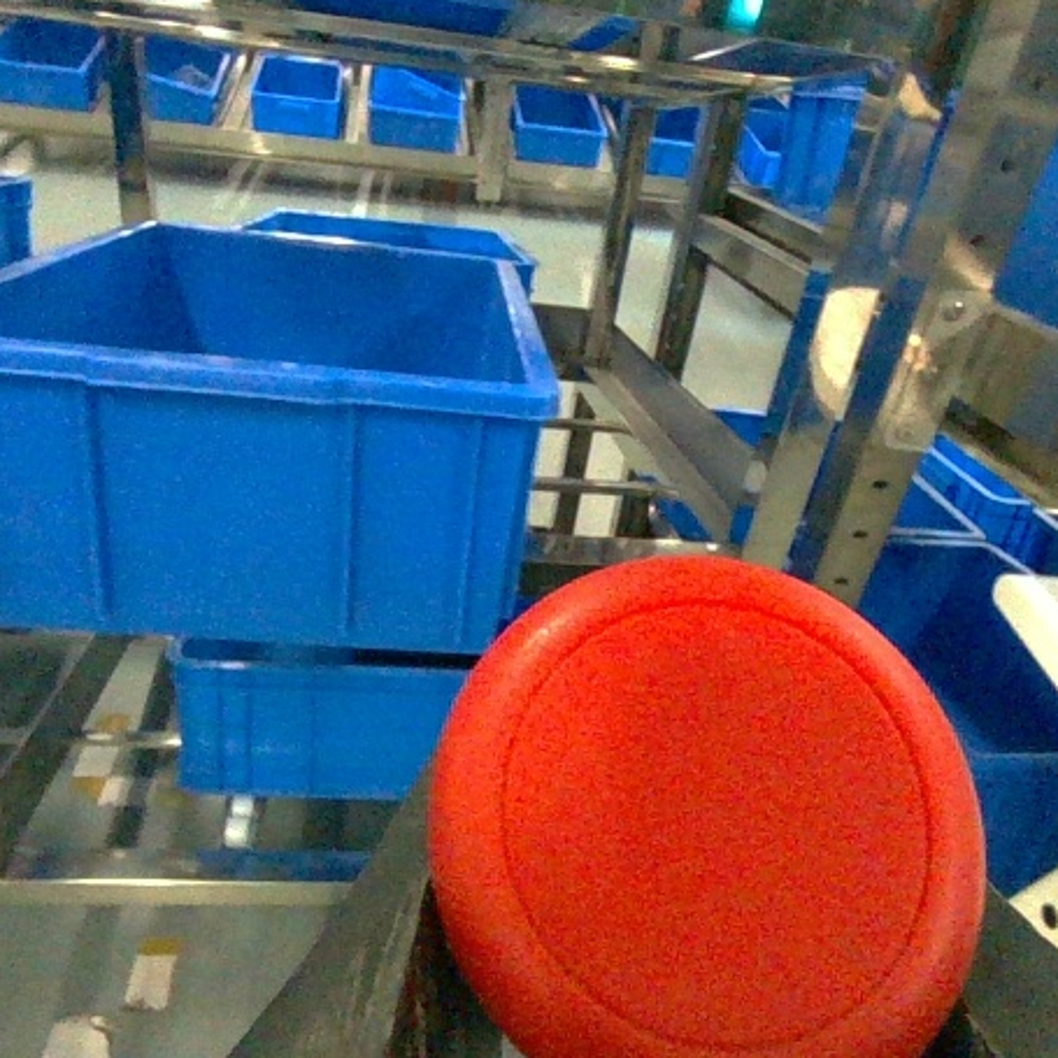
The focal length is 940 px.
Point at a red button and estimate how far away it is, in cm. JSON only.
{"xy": [712, 815], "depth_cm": 6.4}
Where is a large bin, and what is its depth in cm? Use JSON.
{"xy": [229, 477], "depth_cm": 50.0}
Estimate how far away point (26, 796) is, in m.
0.959
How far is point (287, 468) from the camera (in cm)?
50.0
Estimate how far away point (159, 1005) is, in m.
1.056
